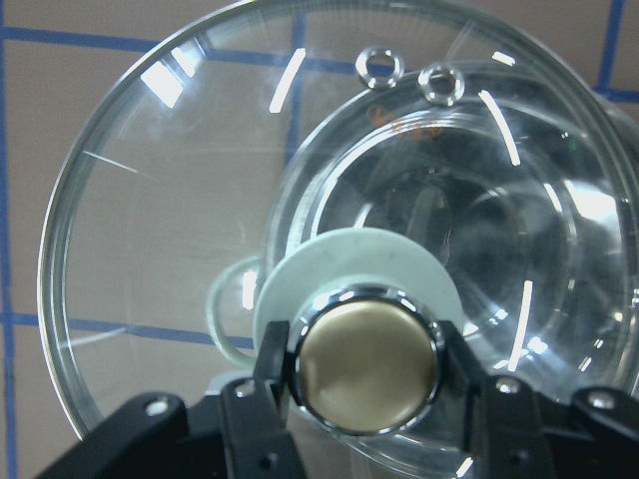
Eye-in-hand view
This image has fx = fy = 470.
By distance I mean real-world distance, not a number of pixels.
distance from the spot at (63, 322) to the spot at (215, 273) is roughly 22.5 cm
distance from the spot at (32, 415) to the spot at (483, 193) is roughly 42.1 cm
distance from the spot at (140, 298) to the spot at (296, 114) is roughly 20.8 cm
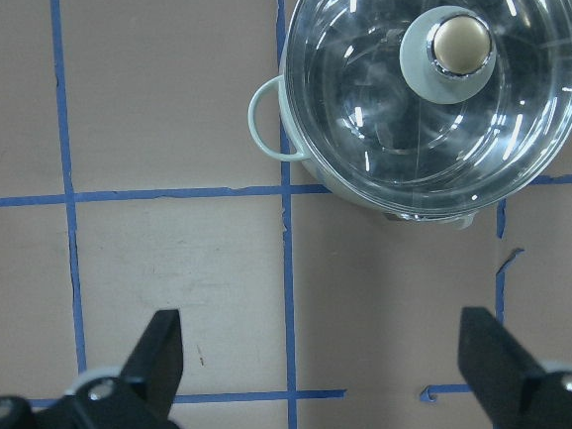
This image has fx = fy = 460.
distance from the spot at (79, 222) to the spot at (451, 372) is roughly 45.5 cm
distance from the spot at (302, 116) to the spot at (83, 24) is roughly 28.5 cm
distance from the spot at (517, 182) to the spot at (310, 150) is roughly 17.1 cm
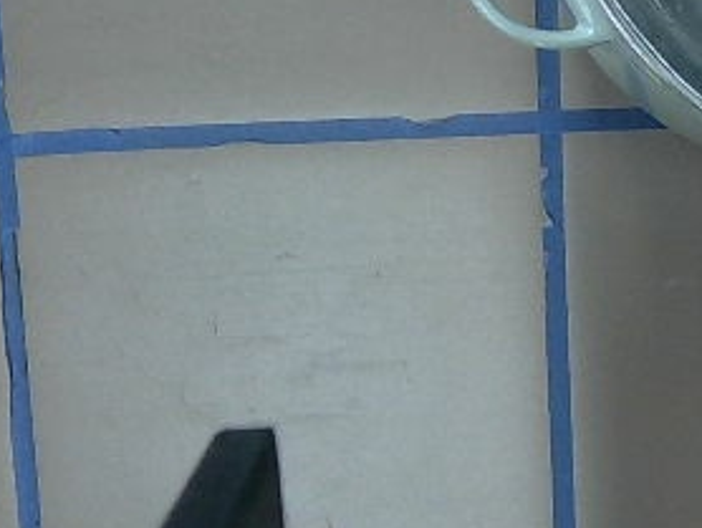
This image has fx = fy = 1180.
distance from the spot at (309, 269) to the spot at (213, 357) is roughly 5.9 cm
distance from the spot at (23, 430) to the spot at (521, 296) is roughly 23.0 cm
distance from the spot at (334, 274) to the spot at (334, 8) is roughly 11.6 cm
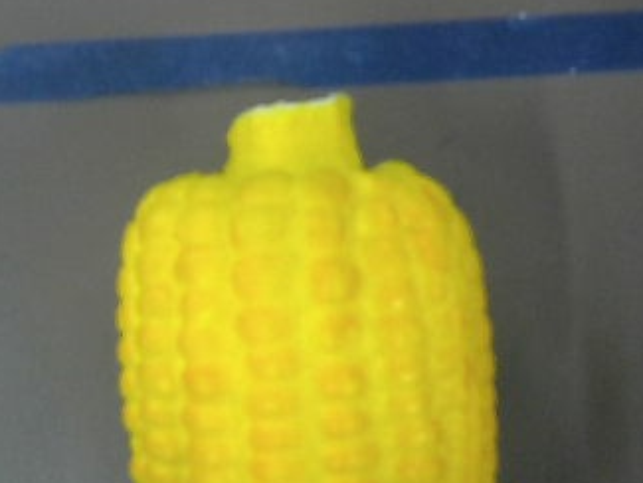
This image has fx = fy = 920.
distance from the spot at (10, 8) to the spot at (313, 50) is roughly 5.2 cm
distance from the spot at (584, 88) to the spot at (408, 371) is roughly 7.7 cm
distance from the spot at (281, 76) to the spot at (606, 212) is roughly 6.1 cm
